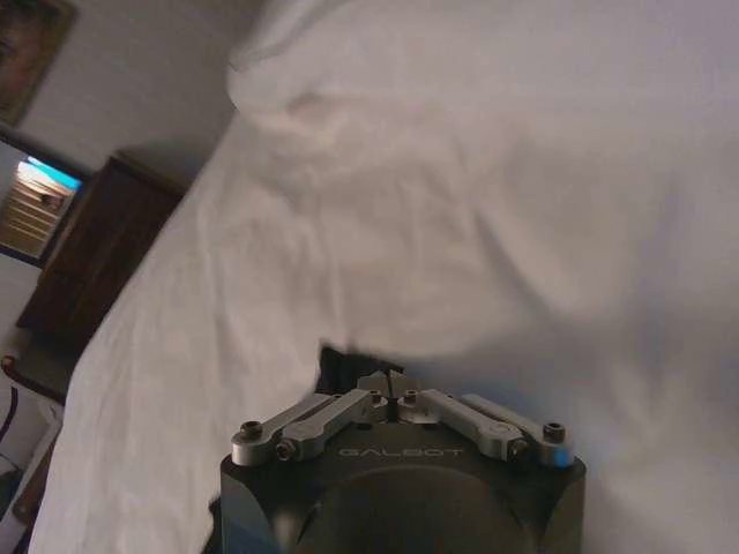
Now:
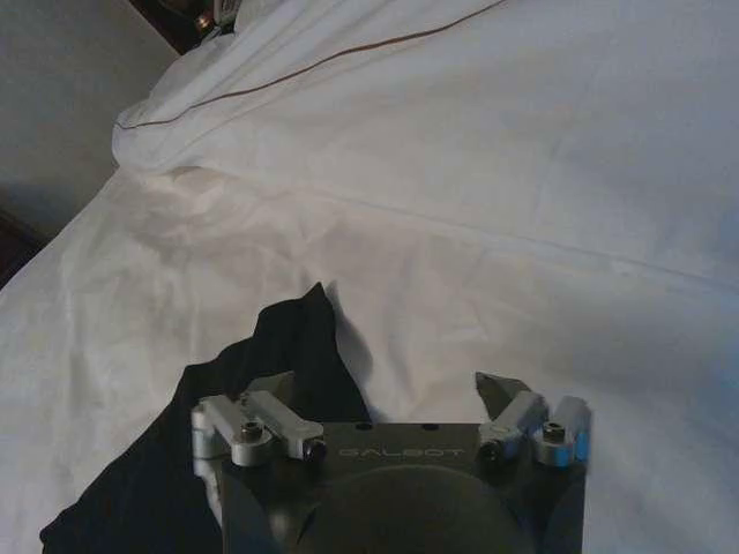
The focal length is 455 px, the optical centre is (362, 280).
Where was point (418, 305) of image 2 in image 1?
[698, 264]
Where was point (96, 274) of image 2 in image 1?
[228, 227]
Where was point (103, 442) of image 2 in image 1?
[254, 413]
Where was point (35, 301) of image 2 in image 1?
[180, 256]
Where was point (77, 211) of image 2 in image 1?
[208, 162]
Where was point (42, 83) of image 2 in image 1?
[162, 40]
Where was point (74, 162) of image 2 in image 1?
[199, 114]
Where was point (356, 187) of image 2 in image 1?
[555, 83]
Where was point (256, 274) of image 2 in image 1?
[404, 219]
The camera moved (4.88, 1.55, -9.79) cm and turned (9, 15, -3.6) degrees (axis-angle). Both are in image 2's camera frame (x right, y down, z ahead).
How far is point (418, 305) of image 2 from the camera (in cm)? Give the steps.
Same point in image 1: (698, 264)
Lens distortion: small
Corrected for the turn = (698, 264) rotated by (-9, -15, 3.6) degrees = (541, 348)
Parallax in x = 541 - 418 = 123 px
Pixels from centre = 541 - 362 = 179 px
Depth = (focal length · move right - pixels from centre · move ahead) / parallax = (455 · 4.88 - 179 · (-9.79)) / 123 = (2220.4 - (-1752.41)) / 123 = 3972.81 / 123 = 32.3 cm
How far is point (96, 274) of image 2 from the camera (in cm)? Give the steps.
Same point in image 1: (228, 227)
Lens distortion: small
Corrected for the turn = (228, 227) rotated by (-9, -15, 3.6) degrees = (88, 284)
Parallax in y = 284 - 274 = 10 px
Pixels from centre = 284 - 280 = 4 px
Depth = (focal length · move down - pixels from centre · move ahead) / parallax = (455 · 1.55 - 4 · (-9.79)) / 10 = (705.25 - (-39.16)) / 10 = 744.41 / 10 = 74.4 cm
